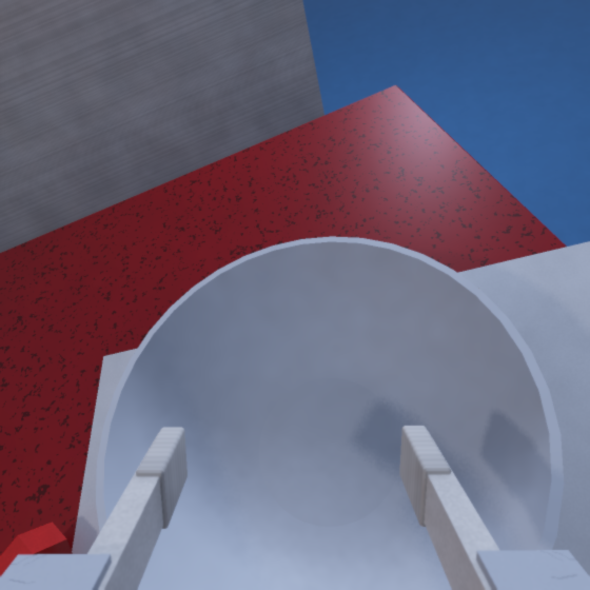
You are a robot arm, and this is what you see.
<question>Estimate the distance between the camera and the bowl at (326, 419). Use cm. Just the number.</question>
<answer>19.0</answer>
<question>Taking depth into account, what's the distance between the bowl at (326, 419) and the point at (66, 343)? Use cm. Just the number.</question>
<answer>17.3</answer>
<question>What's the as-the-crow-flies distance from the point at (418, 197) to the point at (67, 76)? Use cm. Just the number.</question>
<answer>45.9</answer>
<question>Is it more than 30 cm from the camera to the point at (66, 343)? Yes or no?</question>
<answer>no</answer>
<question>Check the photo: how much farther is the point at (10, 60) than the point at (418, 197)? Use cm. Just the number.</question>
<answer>20.0</answer>
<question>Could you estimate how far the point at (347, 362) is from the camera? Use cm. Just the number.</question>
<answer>20.1</answer>
